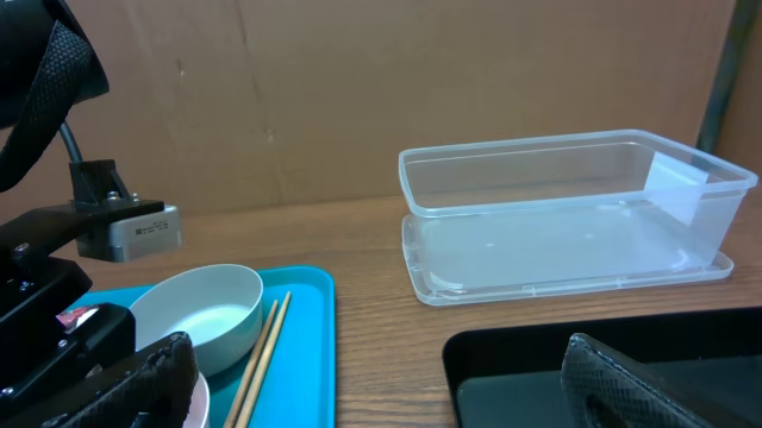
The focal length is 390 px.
The gap between the jaw tips and the black tray at (699,346) is about 32.8 centimetres.
